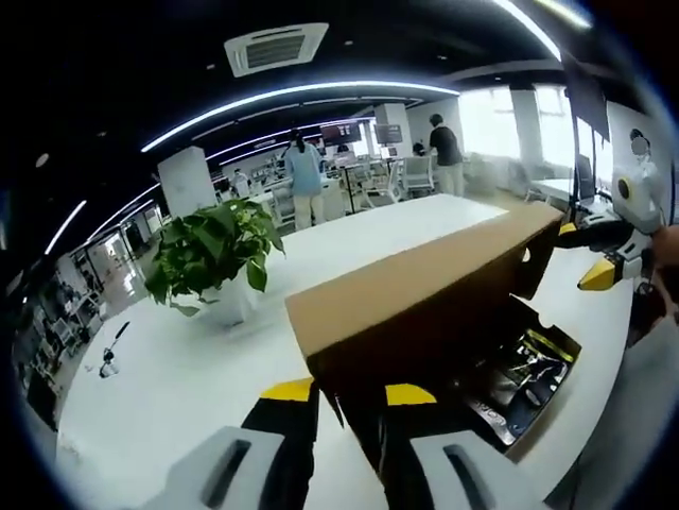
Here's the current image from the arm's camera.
distance from camera to pixel (272, 323)? Answer in m. Answer in JSON. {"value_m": 0.49}
Need to know the nearer one: pixel (330, 199) or pixel (221, 140). Answer in JSON. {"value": "pixel (330, 199)"}
Tell me the distance from the viewpoint to pixel (251, 149). Answer in m. Answer in JSON. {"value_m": 4.96}
